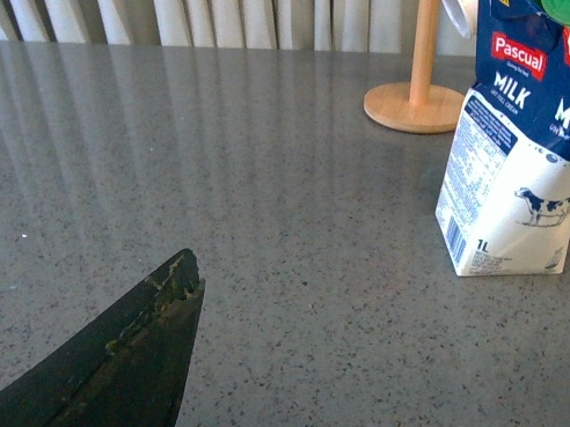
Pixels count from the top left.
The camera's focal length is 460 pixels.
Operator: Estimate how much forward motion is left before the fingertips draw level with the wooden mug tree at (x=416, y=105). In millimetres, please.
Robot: 411
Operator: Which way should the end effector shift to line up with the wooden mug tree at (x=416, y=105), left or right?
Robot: right
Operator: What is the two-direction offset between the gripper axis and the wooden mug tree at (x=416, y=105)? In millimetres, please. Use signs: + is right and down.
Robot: 75, 143
